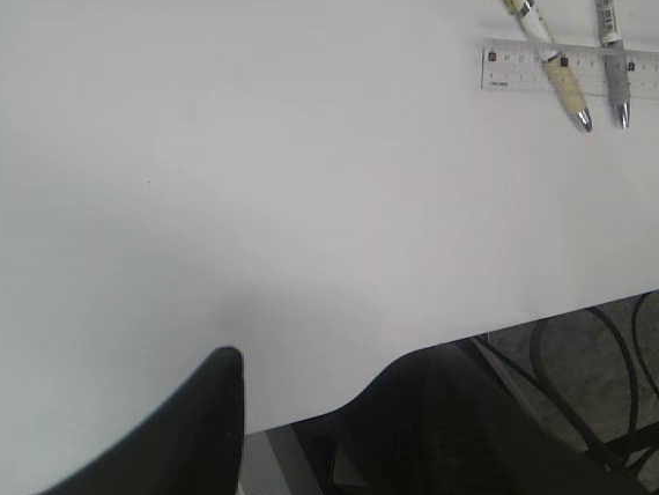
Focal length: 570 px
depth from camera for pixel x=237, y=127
about 31.7 cm

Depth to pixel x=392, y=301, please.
about 35.9 cm

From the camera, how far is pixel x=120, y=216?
about 30.5 cm

